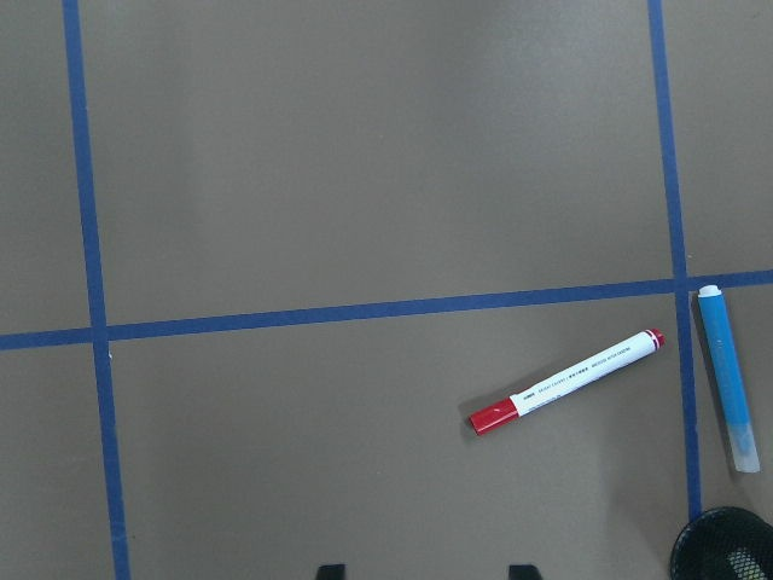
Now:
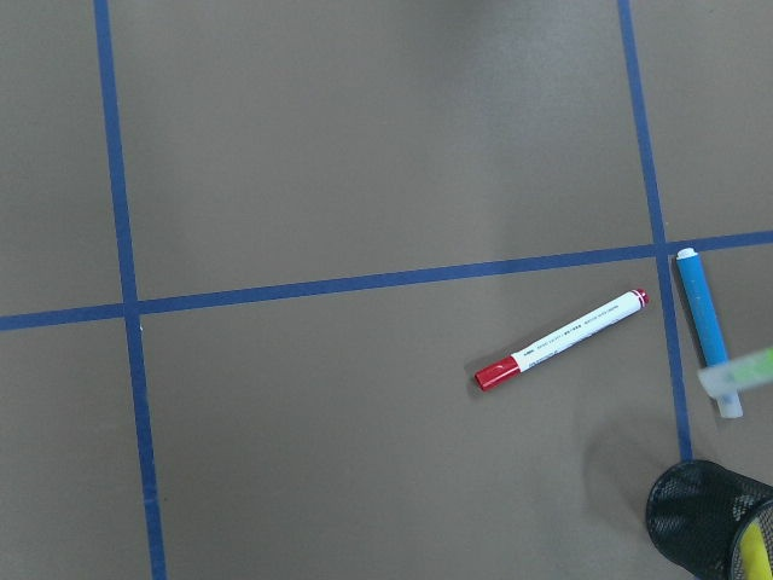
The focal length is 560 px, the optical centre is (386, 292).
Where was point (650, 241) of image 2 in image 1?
[670, 275]
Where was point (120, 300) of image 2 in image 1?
[87, 324]
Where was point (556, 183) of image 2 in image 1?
[568, 208]
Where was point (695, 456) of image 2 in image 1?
[705, 510]
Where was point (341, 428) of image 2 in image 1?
[322, 469]
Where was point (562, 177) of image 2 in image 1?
[575, 201]
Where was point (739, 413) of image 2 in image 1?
[757, 467]
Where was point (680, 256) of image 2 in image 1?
[702, 294]
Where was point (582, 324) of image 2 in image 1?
[589, 367]
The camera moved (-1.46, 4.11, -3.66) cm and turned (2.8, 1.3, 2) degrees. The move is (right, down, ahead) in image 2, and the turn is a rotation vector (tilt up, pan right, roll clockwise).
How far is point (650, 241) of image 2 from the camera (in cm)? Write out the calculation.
Match in image 1: (670, 275)
Lens distortion: small
With the camera's turn undone = (670, 275) rotated by (-2.8, -1.3, -2) degrees = (654, 293)
Disparity in y = 293 - 241 = 52 px
Pixels from centre = 293 - 292 = 1 px
Depth = (focal length · move down - pixels from centre · move ahead) / disparity = (560 · 4.11 - 1 · (-3.66)) / 52 = (2301.6 - (-3.66)) / 52 = 2305.26 / 52 = 44.3 cm
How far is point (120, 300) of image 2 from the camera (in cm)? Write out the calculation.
Match in image 1: (87, 324)
Lens distortion: small
With the camera's turn undone = (87, 324) rotated by (-2.8, -1.3, -2) degrees = (71, 363)
Disparity in y = 363 - 300 = 63 px
Pixels from centre = 363 - 292 = 71 px
Depth = (focal length · move down - pixels from centre · move ahead) / disparity = (560 · 4.11 - 71 · (-3.66)) / 63 = (2301.6 - (-259.86)) / 63 = 2561.46 / 63 = 40.7 cm
